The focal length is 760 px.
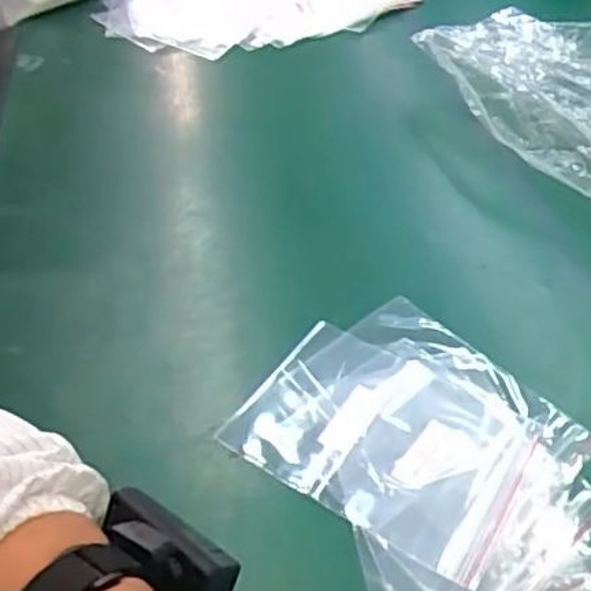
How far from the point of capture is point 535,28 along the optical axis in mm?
821

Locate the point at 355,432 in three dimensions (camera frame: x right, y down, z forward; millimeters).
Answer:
(38, 85, 483)

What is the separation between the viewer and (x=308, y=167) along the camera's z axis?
760mm

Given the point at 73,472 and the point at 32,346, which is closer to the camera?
the point at 73,472

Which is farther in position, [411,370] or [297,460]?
[411,370]

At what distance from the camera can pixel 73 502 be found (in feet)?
1.264

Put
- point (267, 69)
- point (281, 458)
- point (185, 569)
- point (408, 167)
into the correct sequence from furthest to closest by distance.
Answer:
1. point (267, 69)
2. point (408, 167)
3. point (281, 458)
4. point (185, 569)

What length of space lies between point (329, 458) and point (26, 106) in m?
0.531

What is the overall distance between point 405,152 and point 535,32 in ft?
0.776

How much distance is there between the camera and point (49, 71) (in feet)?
2.712

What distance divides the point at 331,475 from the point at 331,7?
672mm

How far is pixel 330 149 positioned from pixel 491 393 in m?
0.350

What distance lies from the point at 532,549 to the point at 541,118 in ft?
1.465

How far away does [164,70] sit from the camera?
83.6 centimetres

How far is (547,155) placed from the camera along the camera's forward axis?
714 mm

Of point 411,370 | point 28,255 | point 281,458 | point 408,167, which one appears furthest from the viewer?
point 408,167

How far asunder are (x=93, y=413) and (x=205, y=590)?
0.545 feet

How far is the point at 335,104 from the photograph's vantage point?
0.792m

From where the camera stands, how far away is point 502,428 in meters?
0.482

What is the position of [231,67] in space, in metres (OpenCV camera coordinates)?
(-0.070, -0.253, 0.838)

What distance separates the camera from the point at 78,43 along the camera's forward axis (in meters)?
0.881

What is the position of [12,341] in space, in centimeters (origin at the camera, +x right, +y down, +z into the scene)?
(-18.7, 2.9, 53.3)

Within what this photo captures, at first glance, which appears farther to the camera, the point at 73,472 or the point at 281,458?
the point at 281,458
